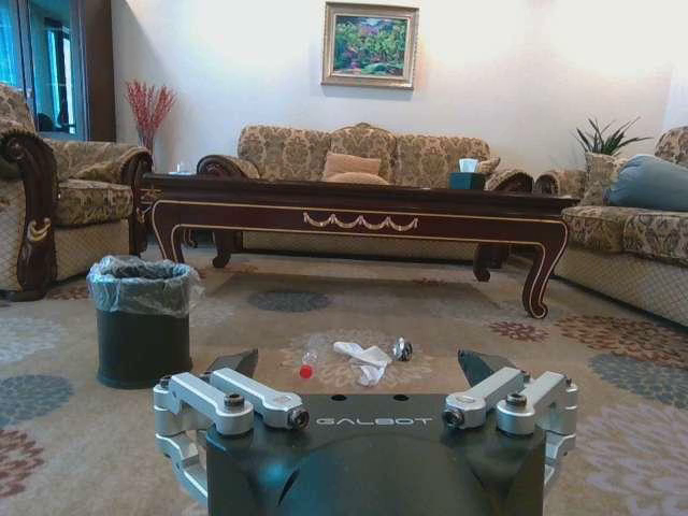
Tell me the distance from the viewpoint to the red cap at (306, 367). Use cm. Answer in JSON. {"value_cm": 107}
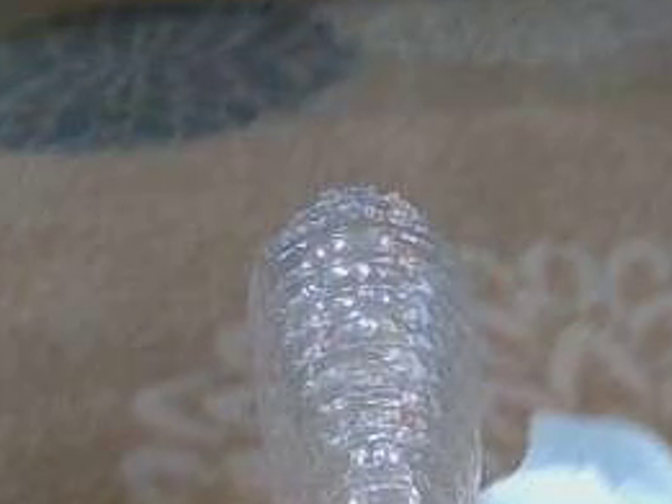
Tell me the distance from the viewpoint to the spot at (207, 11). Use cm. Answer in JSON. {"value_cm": 100}
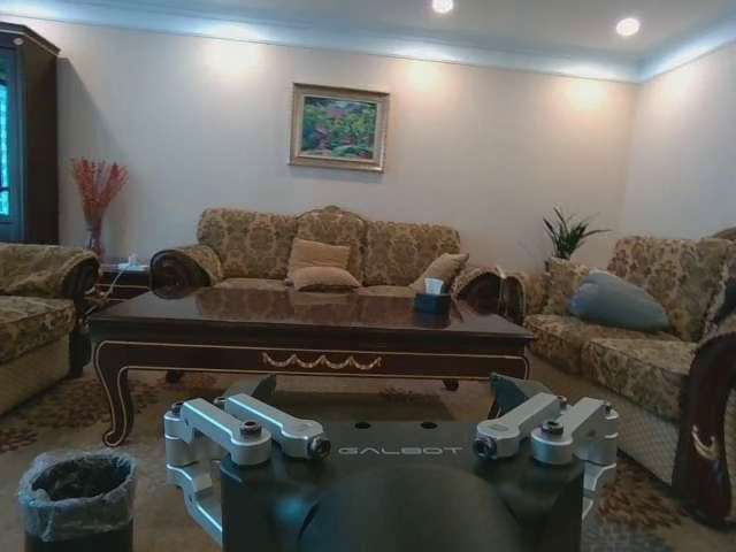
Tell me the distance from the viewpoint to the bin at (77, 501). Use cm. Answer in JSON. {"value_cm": 96}
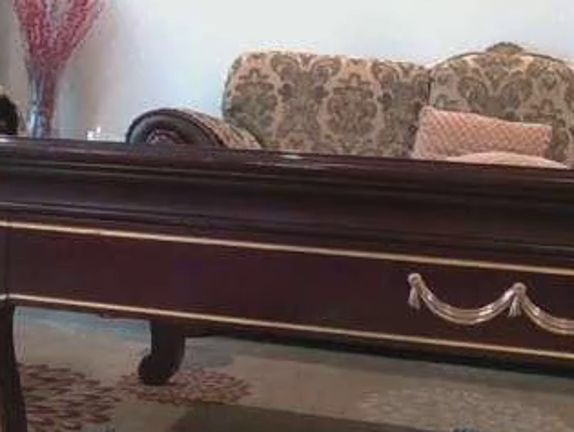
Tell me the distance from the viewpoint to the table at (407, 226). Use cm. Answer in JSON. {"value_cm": 80}
